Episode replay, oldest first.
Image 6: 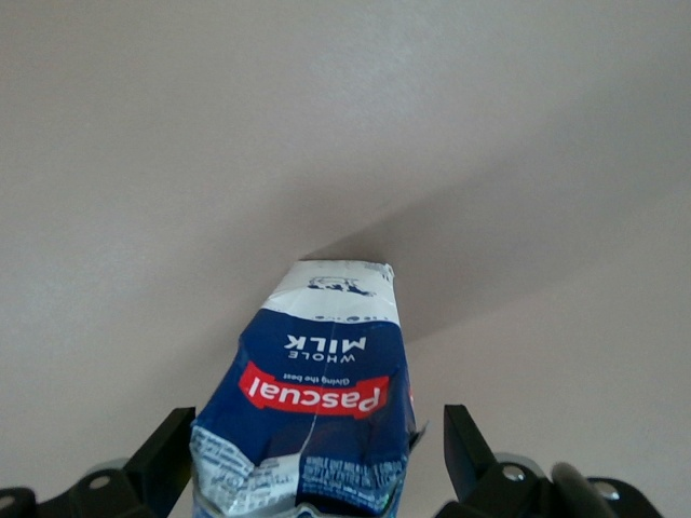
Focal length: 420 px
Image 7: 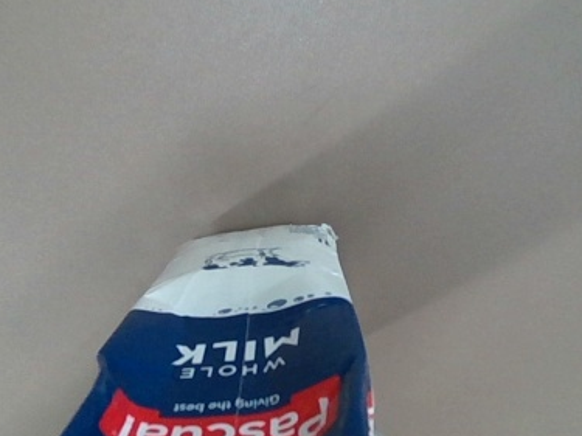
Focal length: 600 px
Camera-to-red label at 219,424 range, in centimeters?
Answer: 12.9cm
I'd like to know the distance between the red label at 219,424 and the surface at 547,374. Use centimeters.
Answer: 25.0cm
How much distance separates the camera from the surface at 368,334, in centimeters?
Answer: 31.5cm
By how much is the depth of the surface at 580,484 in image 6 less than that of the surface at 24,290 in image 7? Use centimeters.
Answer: 21.0cm
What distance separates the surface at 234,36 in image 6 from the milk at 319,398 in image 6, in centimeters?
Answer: 24.0cm
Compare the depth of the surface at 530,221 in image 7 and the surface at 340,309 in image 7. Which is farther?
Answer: the surface at 530,221 in image 7
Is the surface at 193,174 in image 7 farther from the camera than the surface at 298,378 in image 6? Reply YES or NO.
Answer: YES
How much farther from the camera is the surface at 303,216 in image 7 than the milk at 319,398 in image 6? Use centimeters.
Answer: 15.7cm
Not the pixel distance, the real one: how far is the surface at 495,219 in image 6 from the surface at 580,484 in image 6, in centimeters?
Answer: 22.0cm
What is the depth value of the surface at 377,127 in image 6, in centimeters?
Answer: 28.3cm
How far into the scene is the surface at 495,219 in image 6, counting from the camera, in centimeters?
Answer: 29.7cm
